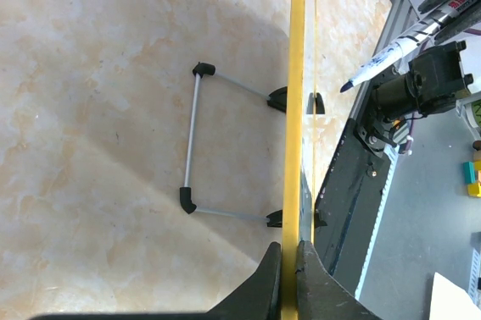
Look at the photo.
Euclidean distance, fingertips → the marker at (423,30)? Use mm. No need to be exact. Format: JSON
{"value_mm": 129}
